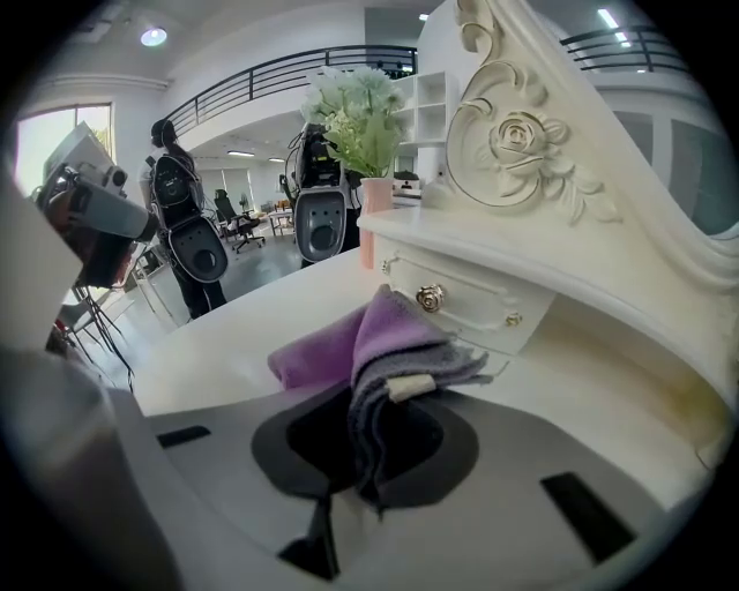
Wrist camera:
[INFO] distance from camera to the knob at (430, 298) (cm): 13
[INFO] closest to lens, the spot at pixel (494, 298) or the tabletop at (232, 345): spot at pixel (494, 298)
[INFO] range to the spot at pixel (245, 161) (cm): 328
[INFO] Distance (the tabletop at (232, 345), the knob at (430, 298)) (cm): 19
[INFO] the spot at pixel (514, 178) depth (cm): 14
